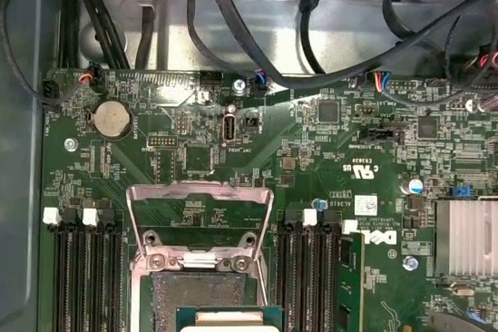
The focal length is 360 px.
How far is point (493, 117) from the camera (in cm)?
20.8
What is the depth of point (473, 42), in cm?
20.4
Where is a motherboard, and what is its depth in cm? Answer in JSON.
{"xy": [331, 205], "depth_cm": 20.6}
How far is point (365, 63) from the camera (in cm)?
19.7
